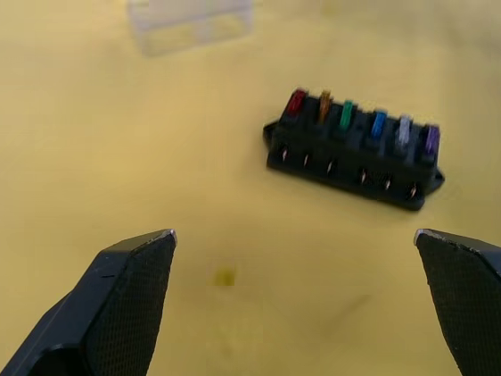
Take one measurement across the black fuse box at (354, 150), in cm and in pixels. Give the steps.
Physical size ≈ 4.6 cm
Endpoints: (343, 189), (366, 112)
Apparent size = sqrt((366 - 343)^2 + (189 - 112)^2) = 80 px
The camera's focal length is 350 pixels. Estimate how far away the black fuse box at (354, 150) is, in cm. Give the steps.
Depth = focal length * physical size / apparent size = 350 * 4.6 / 80 = 20.1 cm
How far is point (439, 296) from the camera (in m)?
0.09
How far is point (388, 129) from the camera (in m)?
0.20
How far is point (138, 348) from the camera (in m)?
0.07
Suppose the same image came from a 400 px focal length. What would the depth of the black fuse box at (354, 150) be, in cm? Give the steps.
Depth = focal length * physical size / apparent size = 400 * 4.6 / 80 = 23.0 cm
